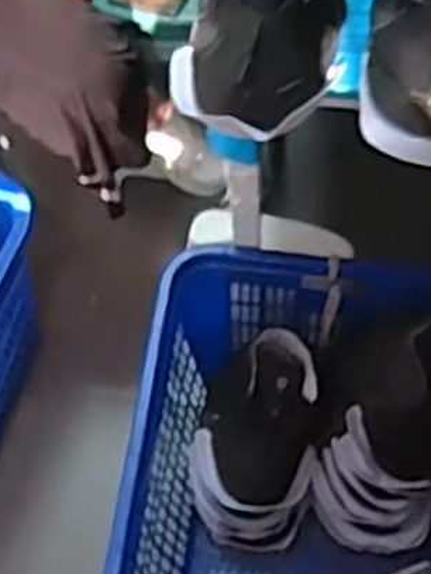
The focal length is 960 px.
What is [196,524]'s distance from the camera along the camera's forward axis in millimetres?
1586

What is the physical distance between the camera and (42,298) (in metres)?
1.784

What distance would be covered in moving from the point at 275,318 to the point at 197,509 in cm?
34.9

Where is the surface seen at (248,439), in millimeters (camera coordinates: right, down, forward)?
(51, 235, 1478)

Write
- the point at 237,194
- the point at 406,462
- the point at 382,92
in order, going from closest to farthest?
the point at 382,92 < the point at 237,194 < the point at 406,462

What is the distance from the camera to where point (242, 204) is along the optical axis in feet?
4.317

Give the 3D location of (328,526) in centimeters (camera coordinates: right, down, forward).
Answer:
(18.4, 39.0, 155.7)

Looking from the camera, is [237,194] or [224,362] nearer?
[237,194]

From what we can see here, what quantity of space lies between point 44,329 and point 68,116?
0.520 metres

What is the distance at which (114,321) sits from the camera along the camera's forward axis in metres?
1.833

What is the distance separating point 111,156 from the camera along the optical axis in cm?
146.3

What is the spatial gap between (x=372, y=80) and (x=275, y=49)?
121mm

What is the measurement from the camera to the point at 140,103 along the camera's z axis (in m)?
1.489

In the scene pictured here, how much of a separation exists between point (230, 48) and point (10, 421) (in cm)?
93.7

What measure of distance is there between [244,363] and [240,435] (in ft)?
0.362

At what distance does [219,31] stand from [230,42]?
0.021m

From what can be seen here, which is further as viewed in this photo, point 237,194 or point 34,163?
point 34,163

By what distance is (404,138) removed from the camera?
3.430ft

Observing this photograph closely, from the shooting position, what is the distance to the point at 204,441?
151.9 cm

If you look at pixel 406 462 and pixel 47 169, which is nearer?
pixel 406 462

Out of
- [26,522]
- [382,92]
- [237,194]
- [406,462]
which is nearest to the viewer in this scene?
[382,92]

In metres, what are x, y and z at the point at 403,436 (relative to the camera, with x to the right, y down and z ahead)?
(0.280, 0.223, 1.424)

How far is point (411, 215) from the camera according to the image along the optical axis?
1.678m
